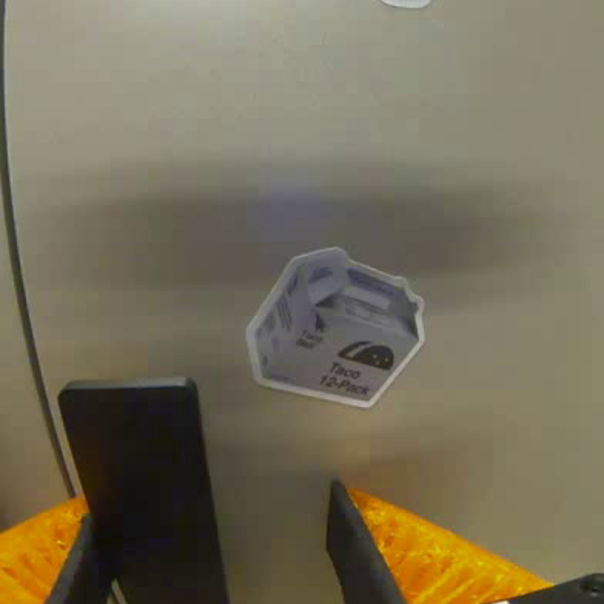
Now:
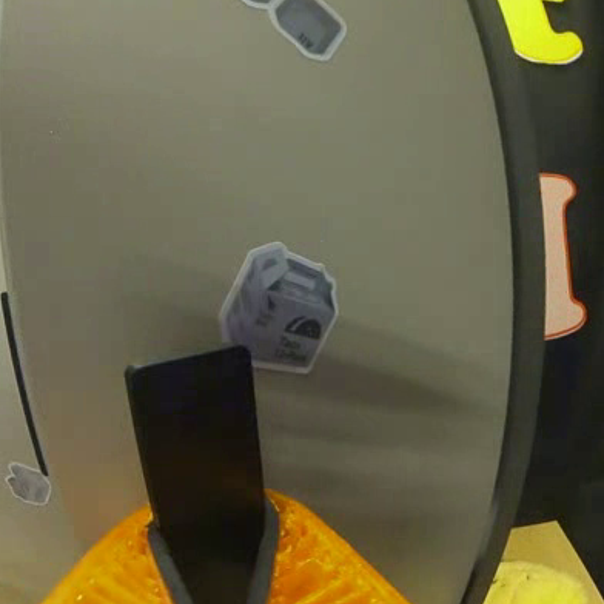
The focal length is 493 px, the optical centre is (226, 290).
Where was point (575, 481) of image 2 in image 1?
hidden
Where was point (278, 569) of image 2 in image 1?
on the gripper
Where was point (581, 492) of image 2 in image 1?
hidden
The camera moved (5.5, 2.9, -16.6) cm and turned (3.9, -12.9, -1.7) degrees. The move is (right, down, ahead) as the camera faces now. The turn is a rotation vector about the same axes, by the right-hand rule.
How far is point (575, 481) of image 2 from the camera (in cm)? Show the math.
In image 1: hidden, so can't triangulate
Depth ≈ 73.7 cm
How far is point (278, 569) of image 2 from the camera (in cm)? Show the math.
In image 1: it moves with the camera, so can't triangulate
Depth ≈ 9.6 cm
